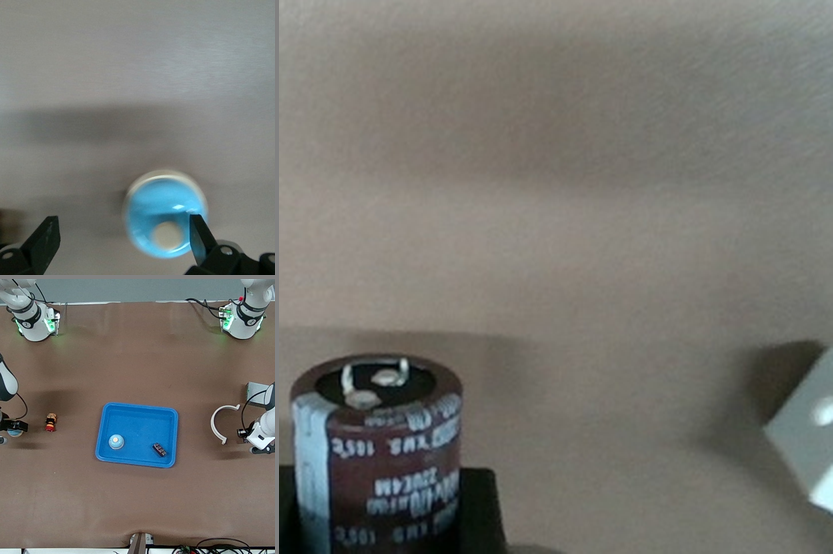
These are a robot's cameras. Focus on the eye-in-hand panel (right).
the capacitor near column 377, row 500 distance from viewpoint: 12.8 cm
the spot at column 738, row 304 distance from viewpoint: 17.4 cm
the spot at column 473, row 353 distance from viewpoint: 16.8 cm
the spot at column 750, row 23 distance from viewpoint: 15.7 cm
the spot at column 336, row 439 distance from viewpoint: 12.4 cm
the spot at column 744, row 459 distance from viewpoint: 18.5 cm
